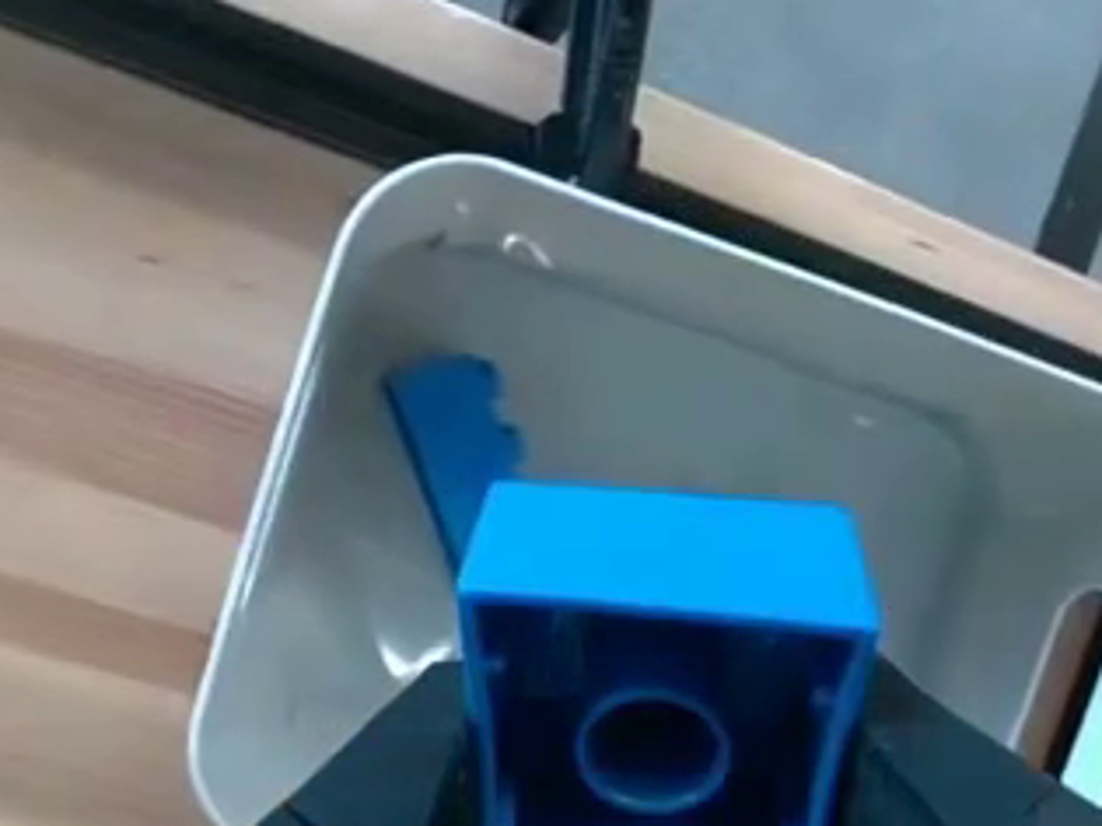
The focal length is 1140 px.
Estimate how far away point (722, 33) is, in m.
1.128
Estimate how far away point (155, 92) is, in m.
0.270
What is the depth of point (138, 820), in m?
0.293
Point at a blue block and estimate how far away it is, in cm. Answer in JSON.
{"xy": [467, 449], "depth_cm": 26.7}
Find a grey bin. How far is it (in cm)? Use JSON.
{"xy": [704, 372], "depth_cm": 30.4}
